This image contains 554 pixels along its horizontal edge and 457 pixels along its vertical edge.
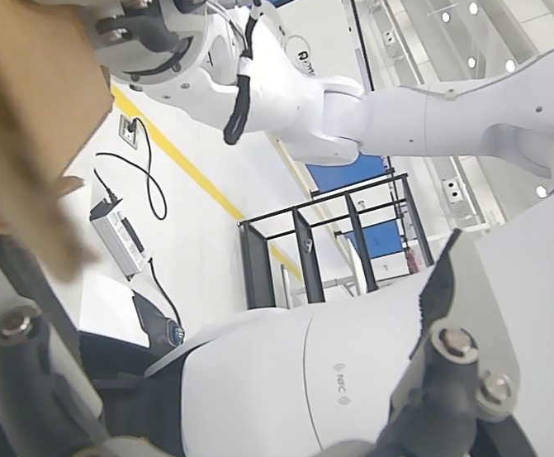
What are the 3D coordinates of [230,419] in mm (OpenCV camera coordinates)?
(-53, 218, 452)

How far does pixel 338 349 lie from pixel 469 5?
6.015m

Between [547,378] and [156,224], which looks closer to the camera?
[547,378]

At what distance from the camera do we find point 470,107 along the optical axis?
1.376ft

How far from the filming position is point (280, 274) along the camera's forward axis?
300.8 cm

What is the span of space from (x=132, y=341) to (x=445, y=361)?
83.8 cm

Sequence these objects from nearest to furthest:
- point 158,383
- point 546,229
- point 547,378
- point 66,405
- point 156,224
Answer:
point 66,405 < point 547,378 < point 546,229 < point 158,383 < point 156,224

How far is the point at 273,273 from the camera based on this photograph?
9.378 ft

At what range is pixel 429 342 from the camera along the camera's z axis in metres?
0.085

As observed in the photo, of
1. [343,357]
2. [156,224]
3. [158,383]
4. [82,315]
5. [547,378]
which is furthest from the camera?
[156,224]

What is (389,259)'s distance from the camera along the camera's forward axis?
3876 millimetres

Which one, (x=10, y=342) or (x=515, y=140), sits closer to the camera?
(x=10, y=342)

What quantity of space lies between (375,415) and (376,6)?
20.354 ft

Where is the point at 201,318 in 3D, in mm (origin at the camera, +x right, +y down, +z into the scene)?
(-358, 428, 1877)

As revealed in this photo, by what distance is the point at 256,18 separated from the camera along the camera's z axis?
0.780 feet

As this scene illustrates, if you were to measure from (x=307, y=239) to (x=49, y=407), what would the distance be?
101.02 inches

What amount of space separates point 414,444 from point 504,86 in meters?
0.439

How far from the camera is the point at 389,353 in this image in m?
0.396

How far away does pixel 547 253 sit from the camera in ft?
1.062

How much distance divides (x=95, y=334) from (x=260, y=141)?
10.698ft

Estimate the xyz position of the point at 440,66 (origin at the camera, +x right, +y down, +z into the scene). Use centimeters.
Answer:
(223.3, -220.8, 544.0)

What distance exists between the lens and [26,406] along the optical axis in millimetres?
65
